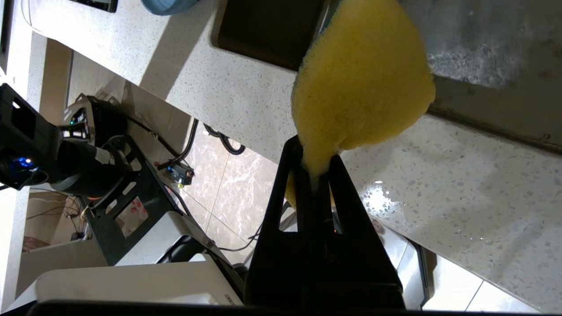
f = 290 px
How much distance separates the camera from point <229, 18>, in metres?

Depth: 0.425 metres.

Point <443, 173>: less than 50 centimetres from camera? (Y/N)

Y

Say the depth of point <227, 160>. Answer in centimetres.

Point <227, 160> sits about 158.9 centimetres away.

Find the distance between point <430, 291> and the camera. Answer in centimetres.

About 100.9 centimetres.

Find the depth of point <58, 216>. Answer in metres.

2.704 metres.

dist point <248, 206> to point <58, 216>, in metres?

I get 2.300 metres.

